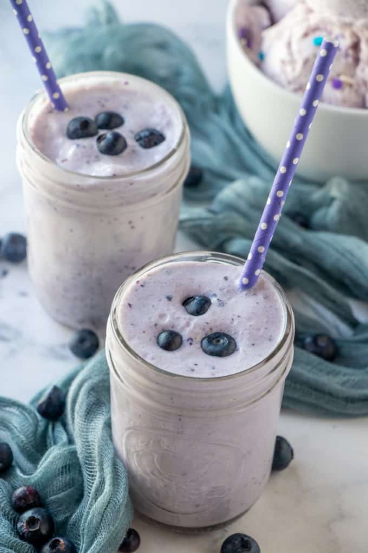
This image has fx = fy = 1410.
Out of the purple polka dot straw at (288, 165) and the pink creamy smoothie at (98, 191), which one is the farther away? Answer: pink creamy smoothie
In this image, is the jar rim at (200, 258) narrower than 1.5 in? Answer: no
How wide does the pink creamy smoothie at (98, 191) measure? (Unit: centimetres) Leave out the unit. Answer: 7.5
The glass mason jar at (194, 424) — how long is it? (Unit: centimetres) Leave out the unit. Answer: 11.1
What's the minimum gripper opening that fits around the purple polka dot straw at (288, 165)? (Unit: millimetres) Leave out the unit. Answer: 6
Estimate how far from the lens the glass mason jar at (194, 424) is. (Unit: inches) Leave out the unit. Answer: 22.0
